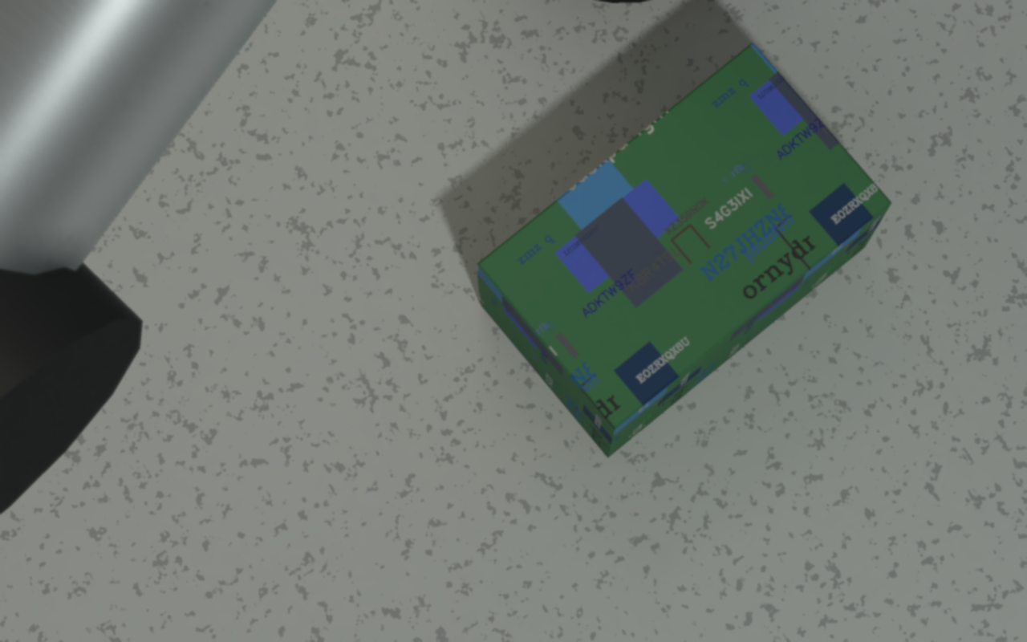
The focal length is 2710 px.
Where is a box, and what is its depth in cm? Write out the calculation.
Pixel: (679, 249)
Edges: (533, 368), (826, 127)
Apparent span = sqrt((826 - 533)^2 + (368 - 127)^2) = 379 px
Actual span ≈ 13.0 cm
Depth = focal length * actual span / apparent span = 2710 * 13.0 / 379 = 93.0 cm
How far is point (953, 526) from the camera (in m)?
0.939
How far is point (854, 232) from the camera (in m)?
0.883
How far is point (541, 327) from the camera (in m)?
0.878
